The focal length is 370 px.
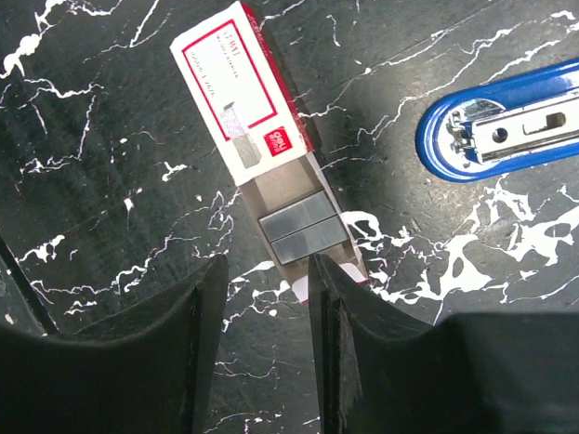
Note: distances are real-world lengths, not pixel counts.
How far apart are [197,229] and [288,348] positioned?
81 millimetres

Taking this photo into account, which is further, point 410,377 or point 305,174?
point 305,174

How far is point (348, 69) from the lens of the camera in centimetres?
15.8

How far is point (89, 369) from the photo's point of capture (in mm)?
43

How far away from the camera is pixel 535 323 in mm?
34

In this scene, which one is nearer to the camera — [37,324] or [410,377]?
[410,377]

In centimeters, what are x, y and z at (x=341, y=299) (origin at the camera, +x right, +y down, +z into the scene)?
(1.3, 2.1, 9.3)

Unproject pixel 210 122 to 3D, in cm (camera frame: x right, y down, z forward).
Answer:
(-3.5, -4.2, 16.1)

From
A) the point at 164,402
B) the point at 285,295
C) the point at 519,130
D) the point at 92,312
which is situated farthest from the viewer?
the point at 92,312

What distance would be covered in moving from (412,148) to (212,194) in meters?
0.099

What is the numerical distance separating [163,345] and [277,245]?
11.6cm

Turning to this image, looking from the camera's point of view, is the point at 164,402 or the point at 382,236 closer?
the point at 164,402

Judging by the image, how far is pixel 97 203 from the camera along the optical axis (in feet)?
0.671

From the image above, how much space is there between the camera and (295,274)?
0.178 m

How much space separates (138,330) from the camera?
0.230 feet

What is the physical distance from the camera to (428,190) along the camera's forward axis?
163 millimetres

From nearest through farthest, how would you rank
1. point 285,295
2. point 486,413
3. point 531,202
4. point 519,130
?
1. point 486,413
2. point 519,130
3. point 531,202
4. point 285,295

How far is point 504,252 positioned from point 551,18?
94mm

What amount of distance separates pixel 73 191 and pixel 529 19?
0.764ft

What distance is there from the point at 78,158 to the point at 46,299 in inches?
3.89

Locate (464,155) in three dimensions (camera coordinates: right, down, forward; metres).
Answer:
(0.070, -0.025, 0.147)

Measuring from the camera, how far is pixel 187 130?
182 mm

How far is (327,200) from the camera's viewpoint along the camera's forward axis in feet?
0.538
